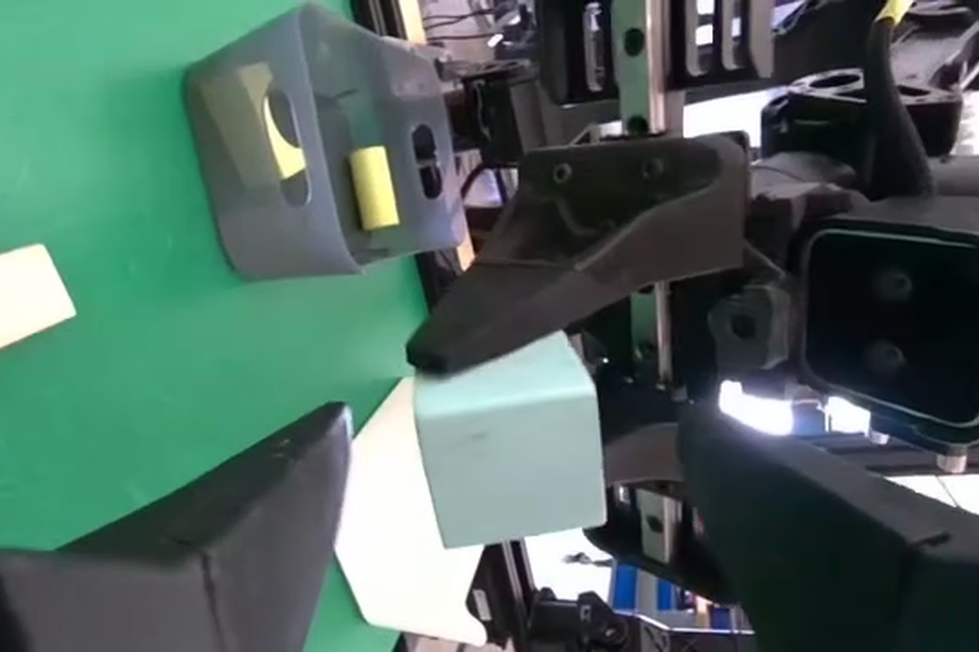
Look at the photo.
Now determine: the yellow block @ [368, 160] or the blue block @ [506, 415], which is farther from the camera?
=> the yellow block
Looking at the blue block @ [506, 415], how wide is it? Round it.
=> 3 centimeters
